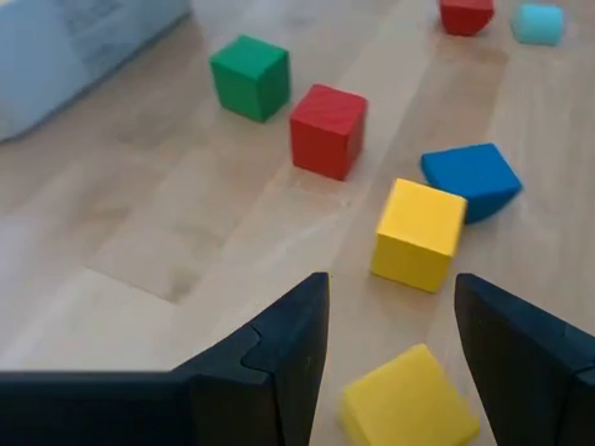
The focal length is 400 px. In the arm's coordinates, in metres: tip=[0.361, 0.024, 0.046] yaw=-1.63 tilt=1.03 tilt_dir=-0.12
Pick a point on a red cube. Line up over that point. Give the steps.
Red cube: at (327, 117)
Where the gripper would land: (367, 364)
Error right in the image ≈ -0.021 m
Error up in the image ≈ 0.101 m
Image right, in the arm's axes = (cos(yaw), sin(yaw)) = (cos(-1.63), sin(-1.63)) = (-0.059, -0.998)
Image up, in the arm's axes = (-sin(yaw), cos(yaw)) = (0.998, -0.059)
Move = error right · image right + error up · image up = -0.021 · (-0.059, -0.998) + 0.101 · (0.998, -0.059) = (0.102, 0.015) m
New position = tip + move = (0.361, 0.024) + (0.102, 0.015) = (0.463, 0.039) m
Distance to move = √(0.102² + 0.015²) = 0.103 m
Lined up before the move (within 0.02 m)? 0.103 ≥ 0.02, so no
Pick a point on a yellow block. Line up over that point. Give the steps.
Yellow block: at (404, 409)
Where the gripper would land: (367, 364)
Error right in the image ≈ 0.006 m
Error up in the image ≈ -0.024 m
Image right, in the arm's axes = (cos(yaw), sin(yaw)) = (cos(-1.63), sin(-1.63)) = (-0.059, -0.998)
Image up, in the arm's axes = (-sin(yaw), cos(yaw)) = (0.998, -0.059)
Move = error right · image right + error up · image up = 0.006 · (-0.059, -0.998) + (-0.024) · (0.998, -0.059) = (-0.024, -0.005) m
New position = tip + move = (0.361, 0.024) + (-0.024, -0.005) = (0.337, 0.019) m
Distance to move = √((-0.024)² + (-0.005)²) = 0.025 m
Lined up before the move (within 0.02 m)? 0.025 ≥ 0.02, so no
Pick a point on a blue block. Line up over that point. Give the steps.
Blue block: at (467, 171)
Where the gripper would land: (367, 364)
Error right in the image ≈ 0.044 m
Error up in the image ≈ 0.080 m
Image right, in the arm's axes = (cos(yaw), sin(yaw)) = (cos(-1.63), sin(-1.63)) = (-0.059, -0.998)
Image up, in the arm's axes = (-sin(yaw), cos(yaw)) = (0.998, -0.059)
Move = error right · image right + error up · image up = 0.044 · (-0.059, -0.998) + 0.080 · (0.998, -0.059) = (0.077, -0.049) m
New position = tip + move = (0.361, 0.024) + (0.077, -0.049) = (0.438, -0.025) m
Distance to move = √(0.077² + (-0.049)²) = 0.091 m
Lined up before the move (within 0.02 m)? 0.091 ≥ 0.02, so no
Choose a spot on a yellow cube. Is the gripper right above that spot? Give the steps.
Yellow cube: at (420, 223)
Where the gripper would land: (367, 364)
Error right in the image ≈ 0.016 m
Error up in the image ≈ 0.043 m
Image right, in the arm's axes = (cos(yaw), sin(yaw)) = (cos(-1.63), sin(-1.63)) = (-0.059, -0.998)
Image up, in the arm's axes = (-sin(yaw), cos(yaw)) = (0.998, -0.059)
Move = error right · image right + error up · image up = 0.016 · (-0.059, -0.998) + 0.043 · (0.998, -0.059) = (0.042, -0.019) m
New position = tip + move = (0.361, 0.024) + (0.042, -0.019) = (0.403, 0.005) m
Distance to move = √(0.042² + (-0.019)²) = 0.046 m
Lined up (within 0.02 m)? 0.046 ≥ 0.02, so no
